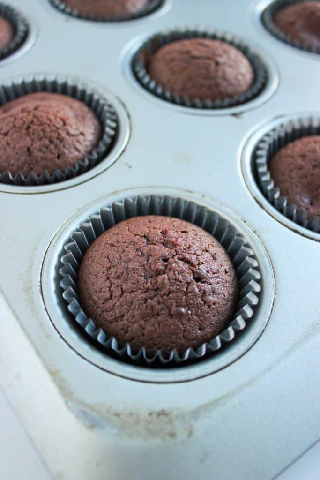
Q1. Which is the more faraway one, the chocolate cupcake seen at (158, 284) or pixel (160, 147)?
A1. Farther: pixel (160, 147)

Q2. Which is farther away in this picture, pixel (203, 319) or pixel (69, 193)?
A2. Looks like pixel (69, 193).

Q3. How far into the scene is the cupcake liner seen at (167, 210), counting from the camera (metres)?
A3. Around 0.242 m.

